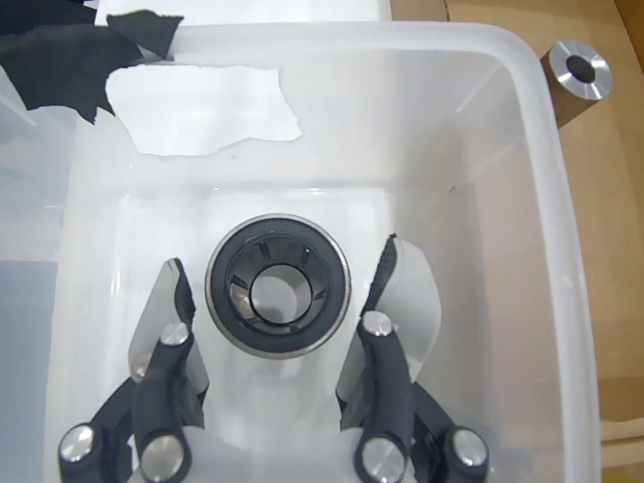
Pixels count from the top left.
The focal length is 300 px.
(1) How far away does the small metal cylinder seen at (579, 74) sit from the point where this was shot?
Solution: ~13.8 cm.
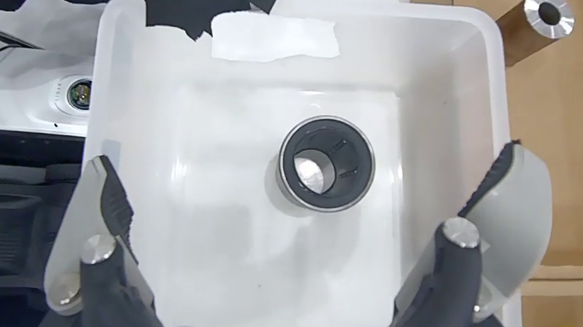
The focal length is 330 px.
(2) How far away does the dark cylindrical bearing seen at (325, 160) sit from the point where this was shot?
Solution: ~24.1 cm.
